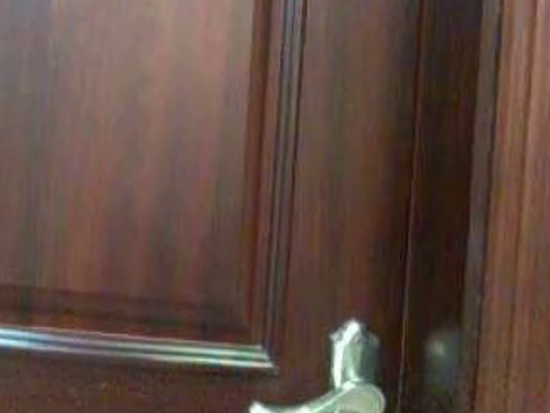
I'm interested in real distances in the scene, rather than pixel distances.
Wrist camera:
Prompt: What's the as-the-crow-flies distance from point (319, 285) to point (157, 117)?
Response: 190 mm

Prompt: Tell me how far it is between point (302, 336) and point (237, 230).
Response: 97 mm

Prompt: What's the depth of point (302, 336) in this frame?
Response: 518 mm

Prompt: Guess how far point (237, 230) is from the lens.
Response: 510 mm

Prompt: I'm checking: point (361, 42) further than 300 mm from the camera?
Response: yes

